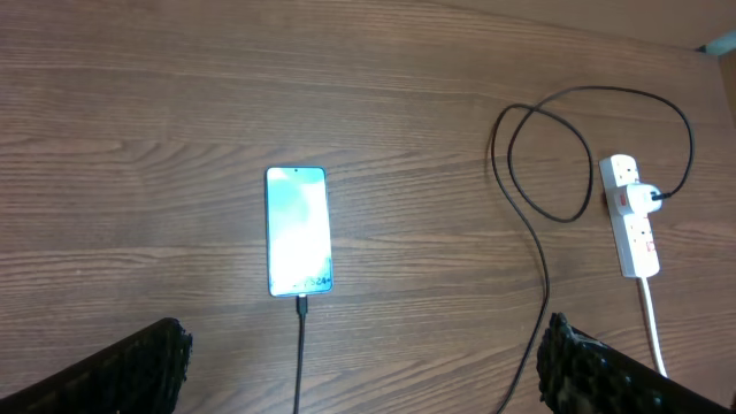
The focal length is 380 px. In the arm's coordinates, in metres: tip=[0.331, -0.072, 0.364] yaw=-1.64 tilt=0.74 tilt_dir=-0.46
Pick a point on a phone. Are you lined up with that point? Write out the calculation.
Phone: at (297, 212)
Going straight down, the gripper lands at: (262, 300)
Error right in the picture ~ 0.033 m
Error up in the picture ~ 0.106 m
Picture right, in the arm's axes = (cos(yaw), sin(yaw)) = (cos(-1.64), sin(-1.64)) = (-0.069, -0.998)
Picture up, in the arm's axes = (-sin(yaw), cos(yaw)) = (0.998, -0.069)
Move = error right * picture right + error up * picture up = 0.033 * (-0.069, -0.998) + 0.106 * (0.998, -0.069) = (0.104, -0.040) m
Goal = tip + move = (0.331, -0.072) + (0.104, -0.040) = (0.435, -0.112) m
Length of the move = sqrt(0.104**2 + (-0.040)**2) = 0.111 m
Lined up (within 0.02 m)? 0.111 >= 0.02, so no
